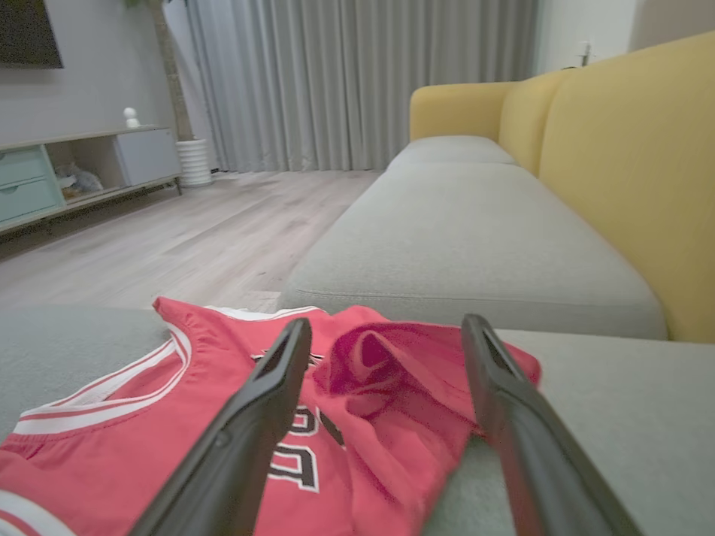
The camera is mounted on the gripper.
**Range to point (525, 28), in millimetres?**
2934 millimetres

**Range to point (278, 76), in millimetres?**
3463 millimetres

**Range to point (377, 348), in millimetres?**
203 millimetres

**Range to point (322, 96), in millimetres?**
3450 millimetres

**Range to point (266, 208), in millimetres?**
2399 millimetres

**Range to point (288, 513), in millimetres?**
178 millimetres

